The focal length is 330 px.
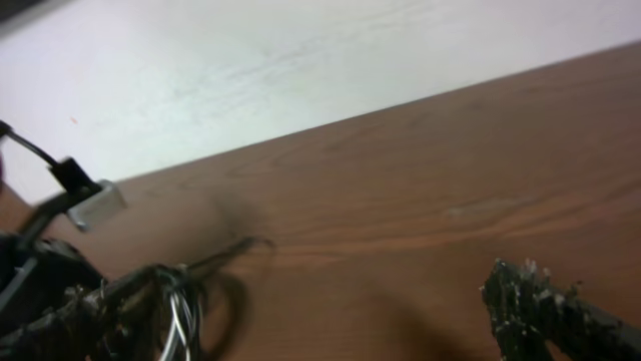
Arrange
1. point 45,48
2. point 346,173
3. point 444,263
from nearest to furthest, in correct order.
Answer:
point 444,263, point 346,173, point 45,48

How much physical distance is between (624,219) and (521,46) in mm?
335

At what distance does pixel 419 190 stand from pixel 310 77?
0.292 meters

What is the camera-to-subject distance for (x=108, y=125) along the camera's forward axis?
69.6 cm

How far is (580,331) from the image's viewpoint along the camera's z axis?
6.2 cm

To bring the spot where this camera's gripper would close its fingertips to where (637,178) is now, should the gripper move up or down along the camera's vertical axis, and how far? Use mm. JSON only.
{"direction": "up", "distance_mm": 35}

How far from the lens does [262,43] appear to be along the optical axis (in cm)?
54.2

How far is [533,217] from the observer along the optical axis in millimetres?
290

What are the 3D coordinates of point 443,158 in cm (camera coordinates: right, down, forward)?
(15.8, -2.5, 40.9)

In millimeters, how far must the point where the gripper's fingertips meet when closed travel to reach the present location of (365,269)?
229

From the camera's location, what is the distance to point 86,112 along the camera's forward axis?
687 mm

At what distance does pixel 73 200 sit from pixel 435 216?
1.080 ft

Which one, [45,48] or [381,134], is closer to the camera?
[381,134]

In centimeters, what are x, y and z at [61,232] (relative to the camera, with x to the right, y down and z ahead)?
(-55.4, 11.5, 69.6)

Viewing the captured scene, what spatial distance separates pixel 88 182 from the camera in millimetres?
281

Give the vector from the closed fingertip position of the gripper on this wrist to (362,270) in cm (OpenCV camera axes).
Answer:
(4.3, 5.3, 21.8)

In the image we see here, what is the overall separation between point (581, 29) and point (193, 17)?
0.597 m

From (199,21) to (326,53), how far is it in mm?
218

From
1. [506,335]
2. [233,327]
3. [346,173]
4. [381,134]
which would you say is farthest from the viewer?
[381,134]

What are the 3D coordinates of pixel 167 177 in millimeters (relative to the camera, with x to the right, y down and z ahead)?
(-333, -3, 719)

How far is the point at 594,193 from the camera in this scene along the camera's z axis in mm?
286

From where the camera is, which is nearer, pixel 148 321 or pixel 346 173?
pixel 148 321

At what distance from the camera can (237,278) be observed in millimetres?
369

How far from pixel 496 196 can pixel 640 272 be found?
0.122 m

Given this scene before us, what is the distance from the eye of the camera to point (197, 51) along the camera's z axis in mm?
568

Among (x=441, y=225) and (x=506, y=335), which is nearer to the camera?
(x=506, y=335)

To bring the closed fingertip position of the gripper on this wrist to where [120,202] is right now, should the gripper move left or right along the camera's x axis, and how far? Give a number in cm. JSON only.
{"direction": "left", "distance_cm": 16.8}
